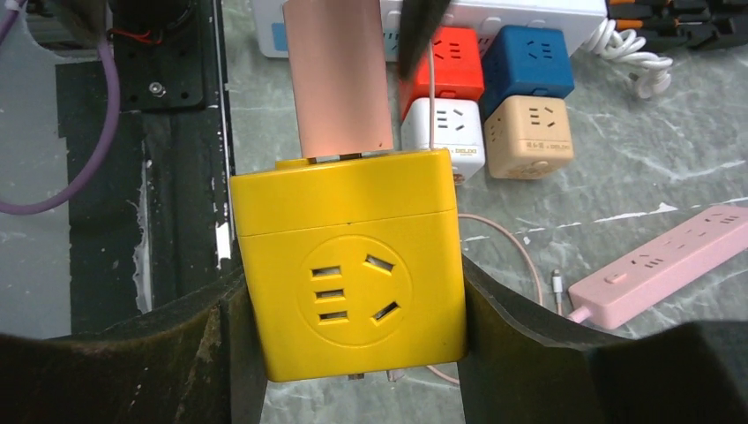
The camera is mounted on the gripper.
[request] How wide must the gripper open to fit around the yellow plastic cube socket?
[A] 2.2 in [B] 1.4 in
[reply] A
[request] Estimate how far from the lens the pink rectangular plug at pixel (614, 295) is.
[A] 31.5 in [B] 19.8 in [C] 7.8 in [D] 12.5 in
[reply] D
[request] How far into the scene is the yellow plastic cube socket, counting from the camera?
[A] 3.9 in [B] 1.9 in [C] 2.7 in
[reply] A
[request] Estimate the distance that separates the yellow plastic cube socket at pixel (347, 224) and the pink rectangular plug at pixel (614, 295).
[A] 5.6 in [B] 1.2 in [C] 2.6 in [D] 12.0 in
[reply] D
